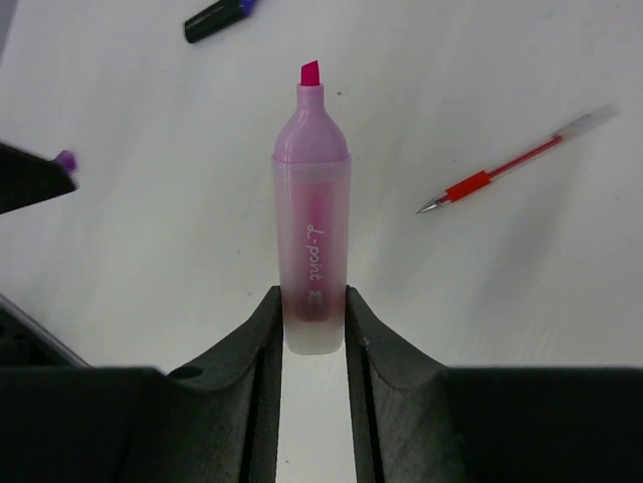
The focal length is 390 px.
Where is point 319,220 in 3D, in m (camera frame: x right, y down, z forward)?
(0.000, -0.007, 0.123)

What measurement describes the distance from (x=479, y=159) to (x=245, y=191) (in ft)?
0.653

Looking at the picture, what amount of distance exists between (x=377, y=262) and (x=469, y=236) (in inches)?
2.73

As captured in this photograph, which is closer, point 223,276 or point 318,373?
point 318,373

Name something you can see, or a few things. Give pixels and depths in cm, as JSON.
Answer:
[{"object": "pale pink plastic marker pen", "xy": [312, 222], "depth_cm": 12.3}, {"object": "dark purple-black pen", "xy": [216, 18], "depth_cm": 37.4}, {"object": "thin red pen", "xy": [512, 166], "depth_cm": 26.6}]

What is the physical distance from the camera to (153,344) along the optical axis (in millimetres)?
393

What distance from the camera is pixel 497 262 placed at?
10.50 inches

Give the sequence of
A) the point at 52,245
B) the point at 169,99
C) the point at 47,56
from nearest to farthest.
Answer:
the point at 169,99 → the point at 52,245 → the point at 47,56

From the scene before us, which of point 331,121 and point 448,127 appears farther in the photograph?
point 448,127

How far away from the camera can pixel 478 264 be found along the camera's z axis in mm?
272

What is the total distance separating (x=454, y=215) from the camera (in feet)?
0.922

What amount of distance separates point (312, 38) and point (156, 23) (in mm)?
203

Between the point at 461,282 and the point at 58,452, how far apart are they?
0.896 ft

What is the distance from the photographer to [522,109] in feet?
0.877

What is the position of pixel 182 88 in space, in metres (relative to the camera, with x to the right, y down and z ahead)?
(-0.141, -0.159, 0.403)

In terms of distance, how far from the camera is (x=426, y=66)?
297 millimetres

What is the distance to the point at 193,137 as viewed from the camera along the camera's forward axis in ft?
1.282

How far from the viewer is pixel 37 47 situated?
0.519 meters
